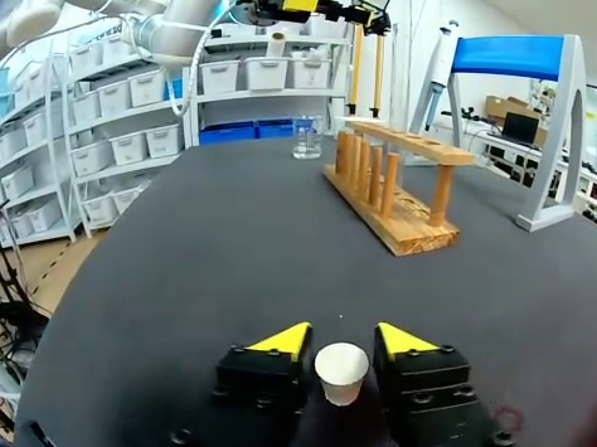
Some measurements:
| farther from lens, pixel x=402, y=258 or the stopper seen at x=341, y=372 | Pixel x=402, y=258 |
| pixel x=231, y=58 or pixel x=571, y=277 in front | Pixel x=571, y=277 |
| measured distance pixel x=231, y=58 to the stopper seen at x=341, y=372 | 240.6 cm |
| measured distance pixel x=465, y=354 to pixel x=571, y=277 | 15.8 cm |
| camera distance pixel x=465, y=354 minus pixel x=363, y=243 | -11.3 cm |
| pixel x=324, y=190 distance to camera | 34.5 cm |
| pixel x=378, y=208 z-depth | 25.4 cm |
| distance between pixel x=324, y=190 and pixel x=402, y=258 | 17.1 cm |
